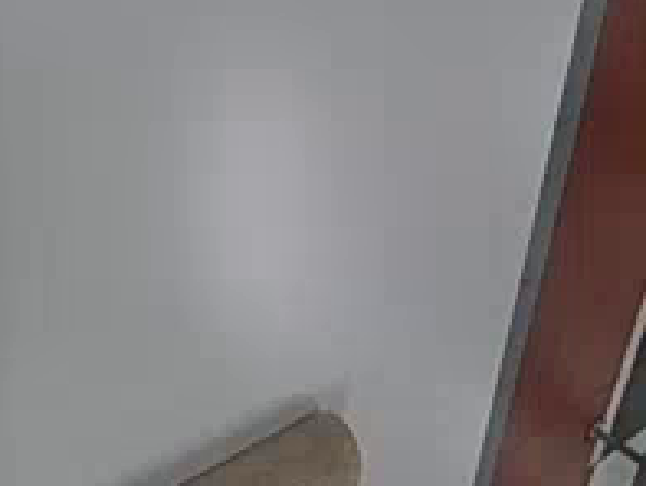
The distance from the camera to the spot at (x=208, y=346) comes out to 36.4 centimetres.
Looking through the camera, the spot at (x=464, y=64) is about 40.6 centimetres away.
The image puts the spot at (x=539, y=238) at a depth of 235.3 centimetres.
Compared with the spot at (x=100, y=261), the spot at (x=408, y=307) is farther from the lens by 17.8 centimetres.
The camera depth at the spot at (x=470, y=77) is 41.5 centimetres.
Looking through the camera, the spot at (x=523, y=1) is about 41.9 centimetres away.
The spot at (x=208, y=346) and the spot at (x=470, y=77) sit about 20.9 centimetres from each other.
